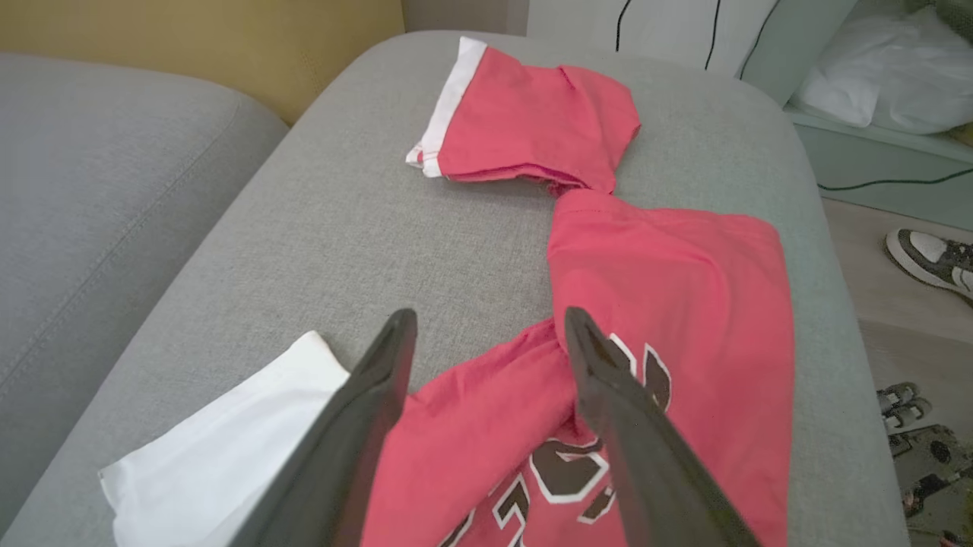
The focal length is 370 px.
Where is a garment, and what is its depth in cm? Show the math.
Location: (535, 122)
Edge pixels: (436, 104), (623, 153)
Apparent size = √((623 − 436)² + (153 − 104)²) = 193 px
Real size ≈ 14.9 cm
Distance from the camera = focal length × real size / apparent size = 370 × 14.9 / 193 = 28.6 cm
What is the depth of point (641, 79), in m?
0.378
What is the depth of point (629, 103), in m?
0.313
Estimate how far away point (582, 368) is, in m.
0.087
